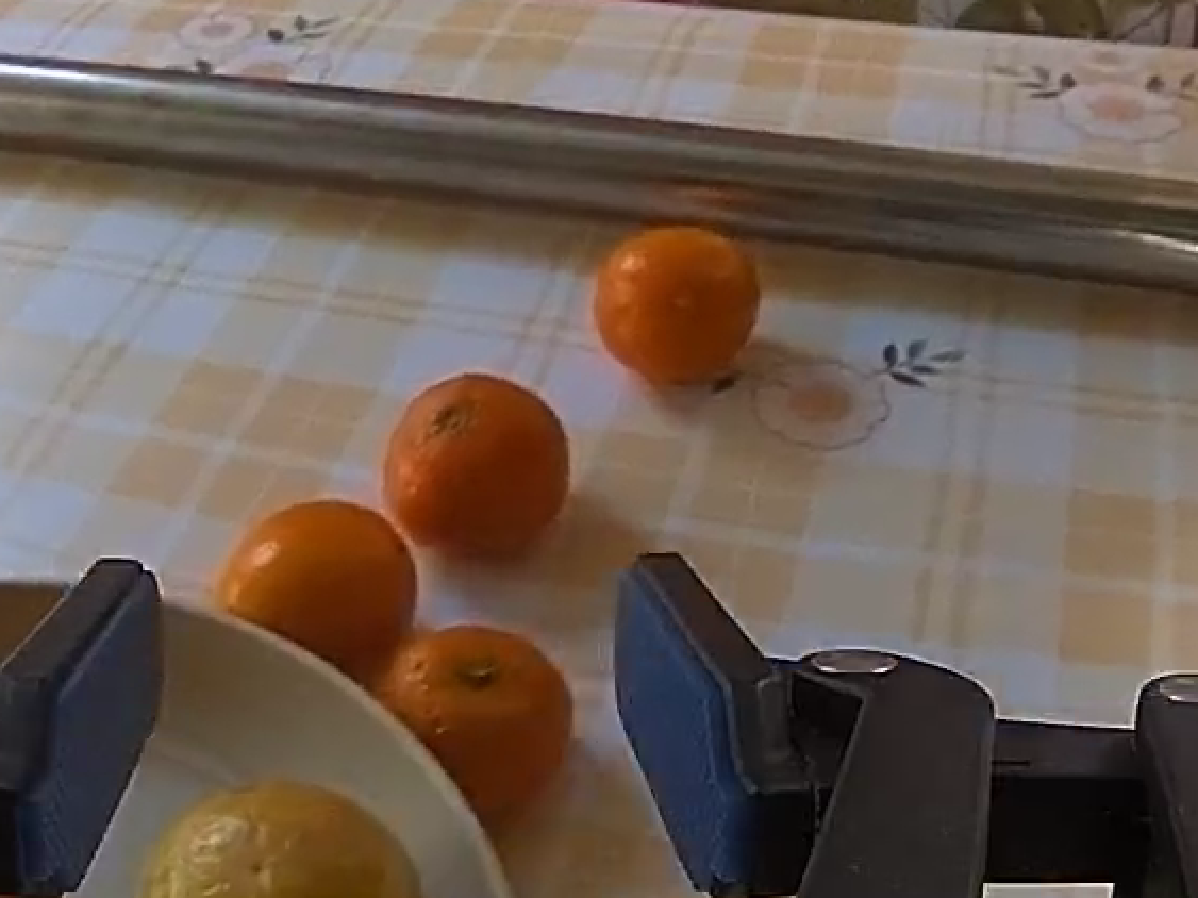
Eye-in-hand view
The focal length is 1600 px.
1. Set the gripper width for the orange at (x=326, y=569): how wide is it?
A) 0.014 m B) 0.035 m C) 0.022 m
B
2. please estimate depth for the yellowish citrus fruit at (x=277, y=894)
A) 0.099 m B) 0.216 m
B
